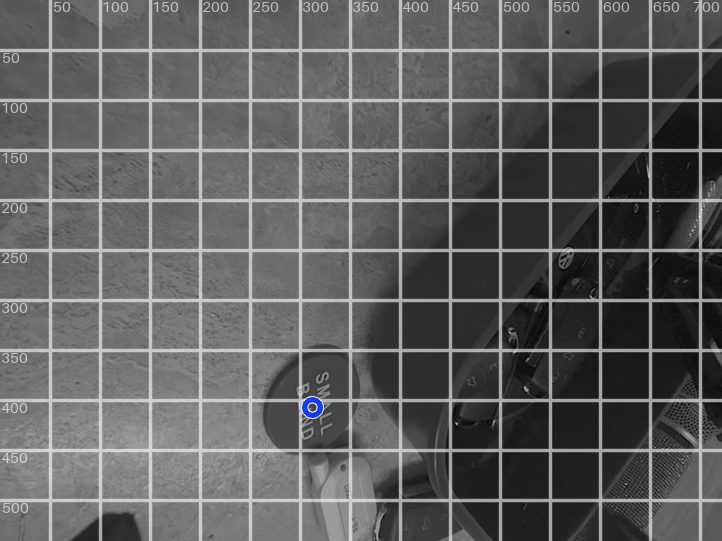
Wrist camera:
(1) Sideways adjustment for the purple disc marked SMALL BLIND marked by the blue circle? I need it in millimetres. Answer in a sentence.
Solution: The off-center distance of the purple disc marked SMALL BLIND marked by the blue circle from the gripper centerline is 24 millimeters to the left.
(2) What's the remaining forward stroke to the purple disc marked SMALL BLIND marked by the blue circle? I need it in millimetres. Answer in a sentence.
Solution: The along-axis distance from the fingertips to the purple disc marked SMALL BLIND marked by the blue circle works out to 101 millimeters.
